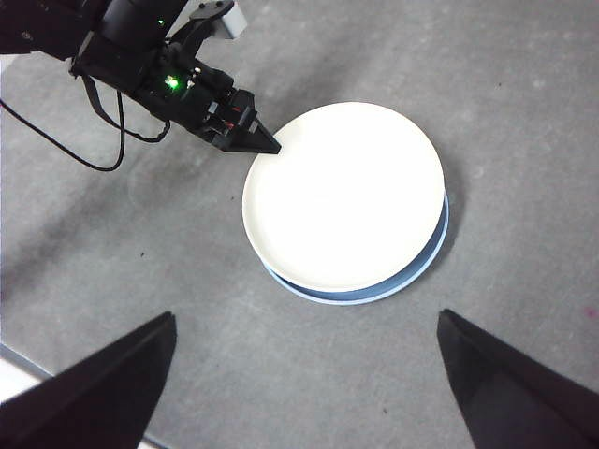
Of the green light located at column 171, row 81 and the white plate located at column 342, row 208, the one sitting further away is the white plate.
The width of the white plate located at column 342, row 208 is 20.1 centimeters.
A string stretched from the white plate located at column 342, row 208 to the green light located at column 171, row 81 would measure 19.8 centimeters.
